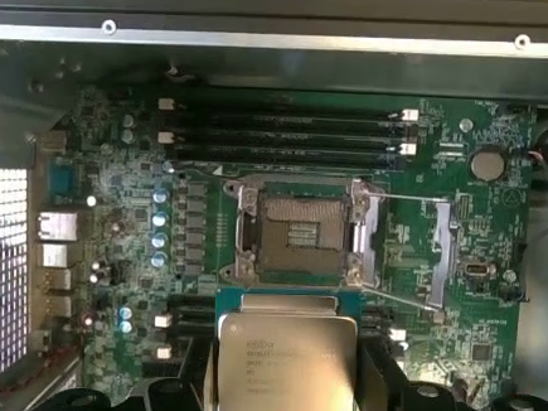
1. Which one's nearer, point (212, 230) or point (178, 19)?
Point (178, 19), I think.
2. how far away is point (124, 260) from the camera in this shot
I'd estimate 32.4 centimeters.
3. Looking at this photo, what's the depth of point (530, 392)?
34.3 centimeters.
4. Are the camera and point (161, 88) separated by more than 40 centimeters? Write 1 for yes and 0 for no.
0
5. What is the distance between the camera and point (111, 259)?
Approximately 32.5 centimeters.
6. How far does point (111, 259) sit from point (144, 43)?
Best guess: 19.2 centimeters.
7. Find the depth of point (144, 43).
16.8 centimeters or so.
